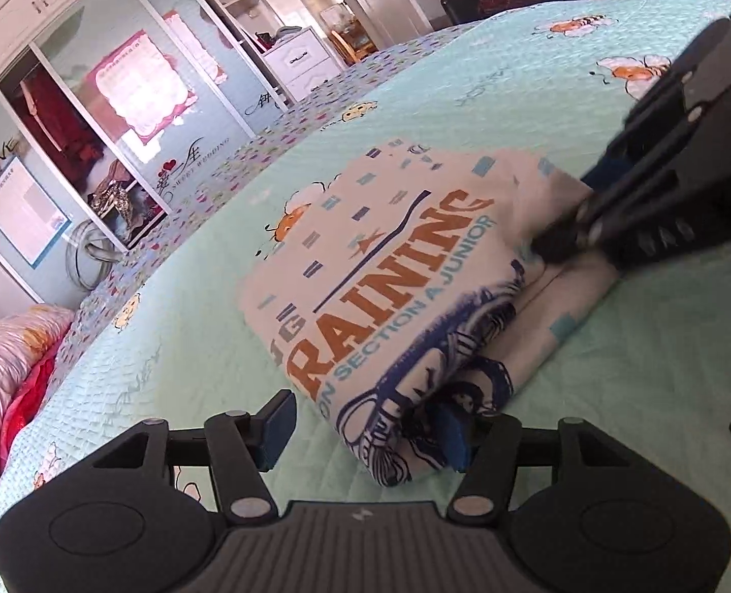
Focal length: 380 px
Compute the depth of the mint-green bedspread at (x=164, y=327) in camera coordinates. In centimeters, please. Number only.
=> 45.0
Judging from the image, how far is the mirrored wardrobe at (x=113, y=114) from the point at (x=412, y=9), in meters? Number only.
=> 2.027
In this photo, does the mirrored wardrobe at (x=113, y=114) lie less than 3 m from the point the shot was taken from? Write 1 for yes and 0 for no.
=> 1
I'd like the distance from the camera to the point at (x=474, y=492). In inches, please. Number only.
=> 2.5
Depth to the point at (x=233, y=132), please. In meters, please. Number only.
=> 2.027
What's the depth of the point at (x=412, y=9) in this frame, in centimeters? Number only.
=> 201.9
